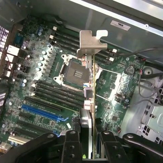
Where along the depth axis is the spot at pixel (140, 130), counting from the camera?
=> Approximately 34.7 cm
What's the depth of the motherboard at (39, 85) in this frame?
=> Approximately 31.1 cm
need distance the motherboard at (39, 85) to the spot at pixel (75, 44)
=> Approximately 12.8 cm
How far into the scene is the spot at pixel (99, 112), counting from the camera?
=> Approximately 32.7 cm
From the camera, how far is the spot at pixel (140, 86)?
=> Approximately 34.2 cm
